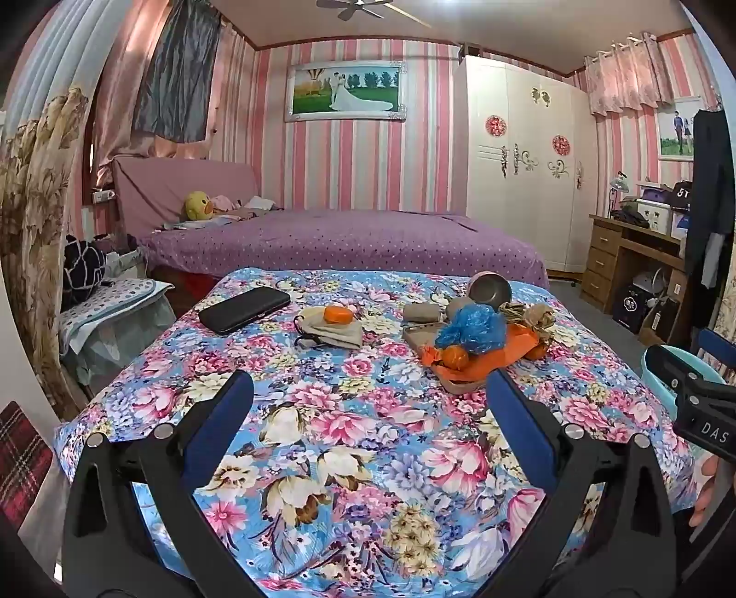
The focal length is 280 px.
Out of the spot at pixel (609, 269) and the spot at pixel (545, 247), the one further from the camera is the spot at pixel (545, 247).
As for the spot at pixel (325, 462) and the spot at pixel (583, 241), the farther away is the spot at pixel (583, 241).
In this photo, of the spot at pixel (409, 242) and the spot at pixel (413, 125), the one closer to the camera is the spot at pixel (409, 242).
